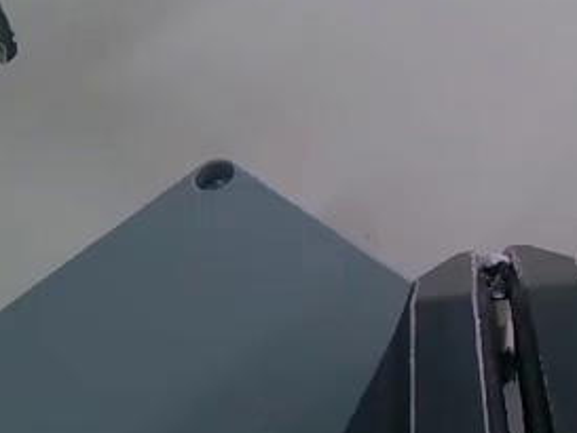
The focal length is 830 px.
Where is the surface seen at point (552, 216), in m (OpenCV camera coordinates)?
(0.061, 0.000, 0.185)

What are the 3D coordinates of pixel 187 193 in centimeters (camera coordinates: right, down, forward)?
(-1.6, -0.4, 14.1)

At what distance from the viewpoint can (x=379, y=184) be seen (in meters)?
0.202

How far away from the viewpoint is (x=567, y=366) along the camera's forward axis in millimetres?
69

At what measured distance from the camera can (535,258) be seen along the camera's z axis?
0.327ft

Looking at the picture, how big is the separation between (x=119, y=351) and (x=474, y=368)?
0.060m

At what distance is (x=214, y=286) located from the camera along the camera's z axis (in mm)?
126

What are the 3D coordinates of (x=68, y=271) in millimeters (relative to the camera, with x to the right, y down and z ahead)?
(-33, 8, 134)

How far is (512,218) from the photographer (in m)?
0.187

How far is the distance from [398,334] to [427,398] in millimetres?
19

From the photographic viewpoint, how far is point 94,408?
4.48 inches

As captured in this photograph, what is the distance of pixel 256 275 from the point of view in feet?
0.412

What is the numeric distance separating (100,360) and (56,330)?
0.034ft

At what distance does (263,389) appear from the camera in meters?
0.109

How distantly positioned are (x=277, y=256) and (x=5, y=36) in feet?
0.220

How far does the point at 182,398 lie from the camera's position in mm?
111
